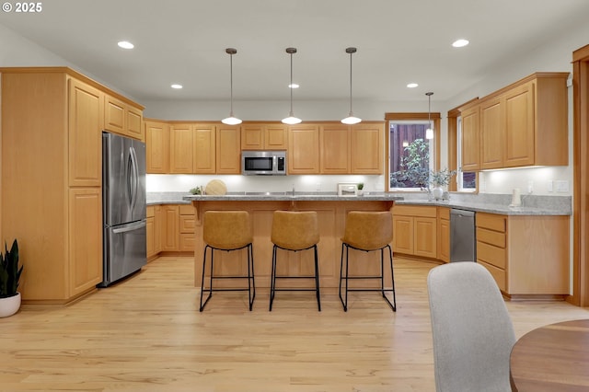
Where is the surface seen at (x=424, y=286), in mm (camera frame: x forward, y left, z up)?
(4074, -1546, -1076)

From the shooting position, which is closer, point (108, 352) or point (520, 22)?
point (108, 352)

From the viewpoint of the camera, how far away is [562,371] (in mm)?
775

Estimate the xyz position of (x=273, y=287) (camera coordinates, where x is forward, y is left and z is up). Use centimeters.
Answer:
(341, 21, -91)

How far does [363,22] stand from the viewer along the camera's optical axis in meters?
3.32

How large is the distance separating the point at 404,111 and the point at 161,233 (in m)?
4.80

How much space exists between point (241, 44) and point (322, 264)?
259 centimetres

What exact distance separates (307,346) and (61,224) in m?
2.57

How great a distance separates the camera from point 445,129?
242 inches

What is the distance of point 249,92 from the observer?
575 cm

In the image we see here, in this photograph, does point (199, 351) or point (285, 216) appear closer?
point (199, 351)

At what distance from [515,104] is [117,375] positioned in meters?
4.38

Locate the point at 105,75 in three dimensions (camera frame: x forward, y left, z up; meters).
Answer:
(4.96, 2.73, 1.74)

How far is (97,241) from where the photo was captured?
3756 millimetres

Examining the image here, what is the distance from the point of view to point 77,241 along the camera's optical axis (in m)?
3.44

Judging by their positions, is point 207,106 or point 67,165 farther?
point 207,106

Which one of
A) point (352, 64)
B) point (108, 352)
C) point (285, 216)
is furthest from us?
point (352, 64)

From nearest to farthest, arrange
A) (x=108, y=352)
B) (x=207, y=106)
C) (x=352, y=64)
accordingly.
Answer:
(x=108, y=352) < (x=352, y=64) < (x=207, y=106)

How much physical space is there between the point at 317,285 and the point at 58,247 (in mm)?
2492

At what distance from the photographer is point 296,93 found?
5.79m

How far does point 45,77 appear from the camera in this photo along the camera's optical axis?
3.25 meters

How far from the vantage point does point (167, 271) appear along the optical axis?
4.79 m

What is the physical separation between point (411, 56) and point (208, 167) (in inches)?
145
